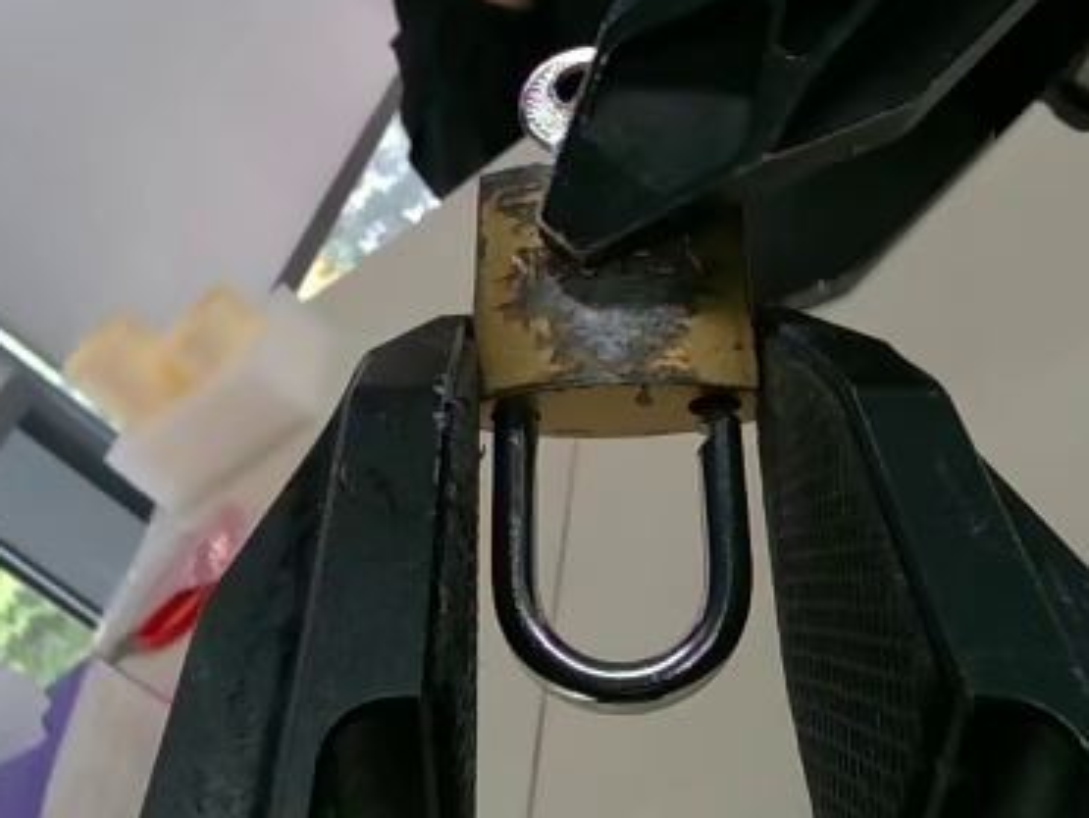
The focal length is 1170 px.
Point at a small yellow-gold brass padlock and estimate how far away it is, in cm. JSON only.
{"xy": [616, 342], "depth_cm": 9.7}
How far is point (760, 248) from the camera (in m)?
0.114
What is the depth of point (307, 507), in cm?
7.3
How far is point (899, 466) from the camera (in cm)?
7.1
